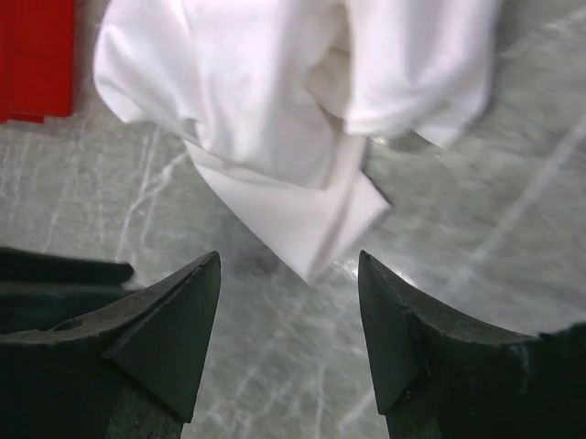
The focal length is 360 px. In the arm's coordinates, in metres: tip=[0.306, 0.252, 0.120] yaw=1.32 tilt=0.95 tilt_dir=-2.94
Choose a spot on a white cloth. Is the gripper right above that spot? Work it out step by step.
White cloth: at (271, 87)
Spot straight below the gripper: (378, 237)
Gap right in the image ≈ -0.028 m
Gap up in the image ≈ 0.083 m
Image right, in the arm's axes = (cos(yaw), sin(yaw)) = (cos(1.32), sin(1.32)) = (0.248, 0.969)
Image up, in the arm's axes = (-sin(yaw), cos(yaw)) = (-0.969, 0.248)
Move = gap right × image right + gap up × image up = -0.028 × (0.248, 0.969) + 0.083 × (-0.969, 0.248) = (-0.087, -0.007) m
Target = tip + move = (0.306, 0.252) + (-0.087, -0.007) = (0.219, 0.245) m
Distance to move = √((-0.087)² + (-0.007)²) = 0.087 m
Lined up (within 0.02 m)? 0.087 ≥ 0.02, so no
